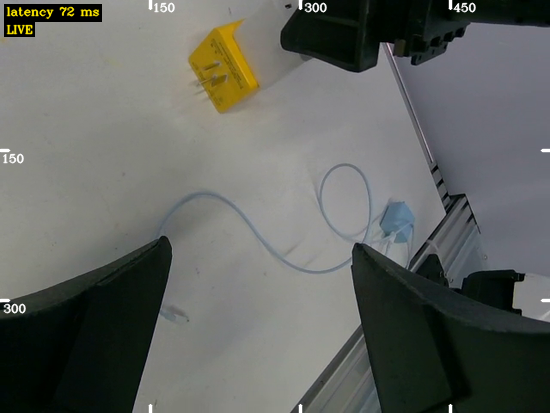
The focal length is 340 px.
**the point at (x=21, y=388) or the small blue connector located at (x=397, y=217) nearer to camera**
The point at (x=21, y=388) is nearer.

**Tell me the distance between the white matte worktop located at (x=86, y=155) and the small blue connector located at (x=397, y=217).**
That's roughly 38.7 cm.

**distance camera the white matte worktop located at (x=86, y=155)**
Somewhere near 25.7 cm.

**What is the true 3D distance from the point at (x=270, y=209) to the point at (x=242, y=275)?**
About 7.7 cm apart.

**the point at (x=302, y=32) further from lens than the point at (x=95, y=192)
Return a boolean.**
False

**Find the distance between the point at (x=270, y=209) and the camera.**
The point at (x=270, y=209) sits about 36.1 cm away.

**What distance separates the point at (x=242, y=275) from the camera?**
About 32.9 cm.

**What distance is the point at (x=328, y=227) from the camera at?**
I'd estimate 41.4 cm.

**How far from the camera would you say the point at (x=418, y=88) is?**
Estimated at 62.1 cm.

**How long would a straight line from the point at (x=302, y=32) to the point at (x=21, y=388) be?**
Close to 22.6 cm.

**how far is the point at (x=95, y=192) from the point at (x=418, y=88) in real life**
Somewhere around 58.6 cm.

